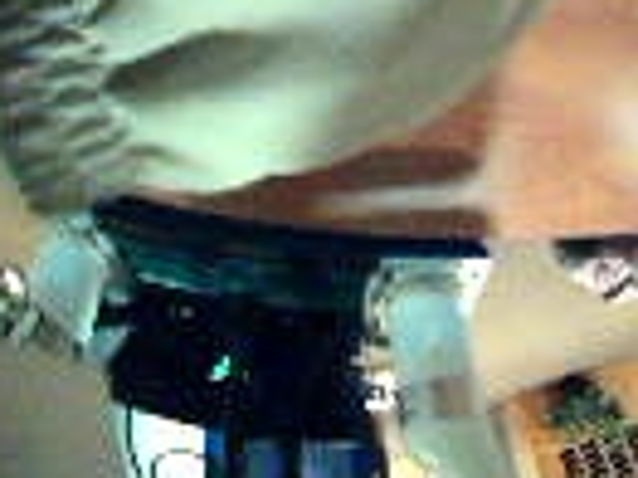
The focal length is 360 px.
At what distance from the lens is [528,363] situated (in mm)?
3134

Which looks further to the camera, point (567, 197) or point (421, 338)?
point (421, 338)

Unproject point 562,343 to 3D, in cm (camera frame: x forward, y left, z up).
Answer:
(279.0, -187.8, -105.5)

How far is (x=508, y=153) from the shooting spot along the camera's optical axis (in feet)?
0.709

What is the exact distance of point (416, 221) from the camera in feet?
0.924

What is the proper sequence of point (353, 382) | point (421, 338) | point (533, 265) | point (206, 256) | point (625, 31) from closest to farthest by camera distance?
point (625, 31) → point (421, 338) → point (206, 256) → point (353, 382) → point (533, 265)

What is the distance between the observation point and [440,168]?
23.3cm

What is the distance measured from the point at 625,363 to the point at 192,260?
5113 mm

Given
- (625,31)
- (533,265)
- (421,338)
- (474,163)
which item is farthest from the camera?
(533,265)

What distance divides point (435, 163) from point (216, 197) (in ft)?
0.526

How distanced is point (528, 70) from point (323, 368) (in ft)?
1.669

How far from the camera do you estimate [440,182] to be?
0.803 ft

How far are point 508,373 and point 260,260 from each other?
359.6cm

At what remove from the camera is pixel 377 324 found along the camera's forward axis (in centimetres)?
55.1

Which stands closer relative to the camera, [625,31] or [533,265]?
[625,31]

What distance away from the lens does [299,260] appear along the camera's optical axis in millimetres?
447

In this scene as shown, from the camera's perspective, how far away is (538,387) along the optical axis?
4.004m

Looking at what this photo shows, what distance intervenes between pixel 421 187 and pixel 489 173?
0.049 metres

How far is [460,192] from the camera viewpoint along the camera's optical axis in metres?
0.252

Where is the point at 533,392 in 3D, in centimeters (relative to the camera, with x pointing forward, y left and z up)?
(400.9, -222.4, -201.6)

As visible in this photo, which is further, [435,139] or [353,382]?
[353,382]

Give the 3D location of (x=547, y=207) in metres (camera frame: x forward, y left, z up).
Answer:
(0.259, -0.176, 0.014)

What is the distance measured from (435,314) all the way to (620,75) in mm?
332
